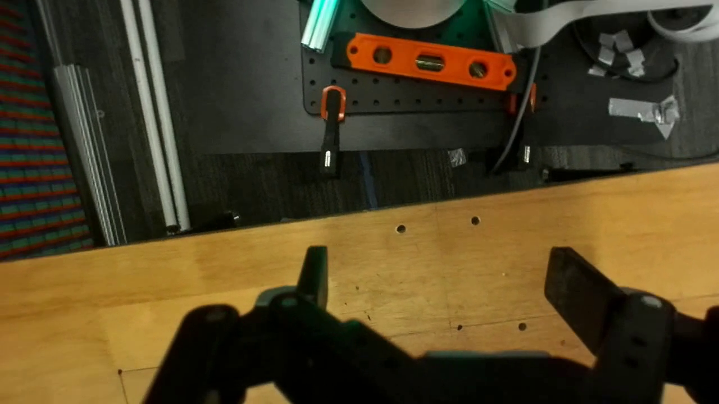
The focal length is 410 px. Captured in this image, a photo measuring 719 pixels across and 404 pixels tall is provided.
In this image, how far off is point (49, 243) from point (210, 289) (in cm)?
85.5

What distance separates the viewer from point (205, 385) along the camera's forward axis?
3.25 inches

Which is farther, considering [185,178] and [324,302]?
[185,178]

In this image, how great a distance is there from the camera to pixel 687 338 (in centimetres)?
11.2

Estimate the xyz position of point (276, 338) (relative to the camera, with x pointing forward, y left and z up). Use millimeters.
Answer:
(111, 23, -36)

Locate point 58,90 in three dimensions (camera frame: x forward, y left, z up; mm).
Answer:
(1183, 867, 328)

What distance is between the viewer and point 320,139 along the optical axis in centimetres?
50.2

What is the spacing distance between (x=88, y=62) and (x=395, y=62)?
45.09 inches

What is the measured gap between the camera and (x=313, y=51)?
1.606 feet

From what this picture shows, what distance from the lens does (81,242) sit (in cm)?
115.5

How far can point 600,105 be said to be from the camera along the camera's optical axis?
481 millimetres

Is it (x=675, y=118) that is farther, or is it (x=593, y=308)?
(x=675, y=118)

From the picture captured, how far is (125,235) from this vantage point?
1.254 meters

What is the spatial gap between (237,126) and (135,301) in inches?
9.18

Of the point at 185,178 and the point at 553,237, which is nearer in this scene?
the point at 553,237

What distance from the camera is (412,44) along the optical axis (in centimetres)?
46.9

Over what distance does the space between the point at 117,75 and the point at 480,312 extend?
124.0 centimetres

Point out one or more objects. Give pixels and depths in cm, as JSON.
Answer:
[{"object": "orange level", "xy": [429, 63], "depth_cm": 47.2}, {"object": "clamp", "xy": [331, 128], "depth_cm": 47.2}, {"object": "wooden table", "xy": [438, 242], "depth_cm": 44.9}]
